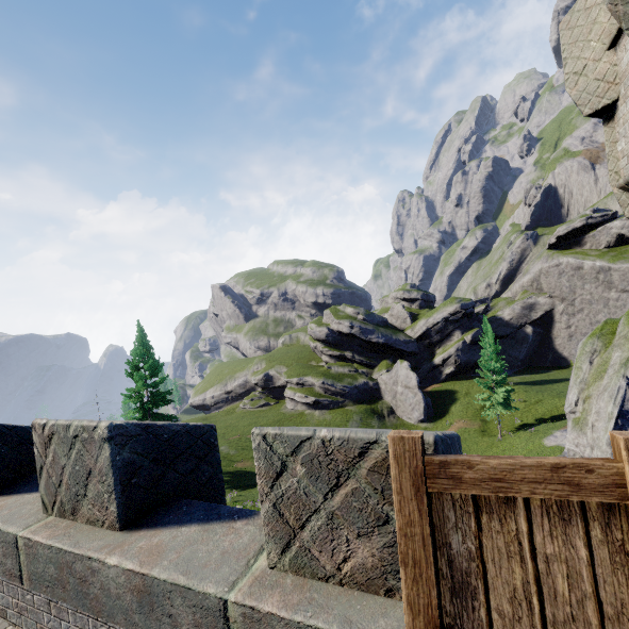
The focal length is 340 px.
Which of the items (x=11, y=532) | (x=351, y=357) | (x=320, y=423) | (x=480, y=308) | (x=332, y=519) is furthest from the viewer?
(x=480, y=308)

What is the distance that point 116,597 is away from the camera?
112 inches

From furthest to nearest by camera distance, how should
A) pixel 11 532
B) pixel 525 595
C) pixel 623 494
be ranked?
pixel 11 532 → pixel 525 595 → pixel 623 494

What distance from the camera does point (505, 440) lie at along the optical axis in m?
36.2

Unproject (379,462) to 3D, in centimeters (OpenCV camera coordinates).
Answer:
(41, 93, 212)

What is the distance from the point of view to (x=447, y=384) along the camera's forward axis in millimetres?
53640

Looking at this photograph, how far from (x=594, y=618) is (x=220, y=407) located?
226ft

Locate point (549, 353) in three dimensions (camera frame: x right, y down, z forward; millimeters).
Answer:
(40187, 6744, 57416)

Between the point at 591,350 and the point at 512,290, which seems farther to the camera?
the point at 512,290

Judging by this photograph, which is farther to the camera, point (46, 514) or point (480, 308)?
point (480, 308)

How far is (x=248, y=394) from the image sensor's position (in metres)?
64.7

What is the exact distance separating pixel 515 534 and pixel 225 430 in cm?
5114

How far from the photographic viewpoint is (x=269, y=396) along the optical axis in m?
60.9

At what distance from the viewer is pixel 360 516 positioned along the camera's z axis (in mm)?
2204

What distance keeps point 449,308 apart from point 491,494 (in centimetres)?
5799

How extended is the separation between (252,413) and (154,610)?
2149 inches

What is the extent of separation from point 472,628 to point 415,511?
53 centimetres

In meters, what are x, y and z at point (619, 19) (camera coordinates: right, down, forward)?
(3.73, -3.60, 4.09)

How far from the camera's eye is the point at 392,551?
2124 mm

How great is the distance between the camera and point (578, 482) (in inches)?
55.4

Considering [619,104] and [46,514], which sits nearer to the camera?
[46,514]

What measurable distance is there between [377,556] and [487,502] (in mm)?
1003

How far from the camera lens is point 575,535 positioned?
55.7 inches
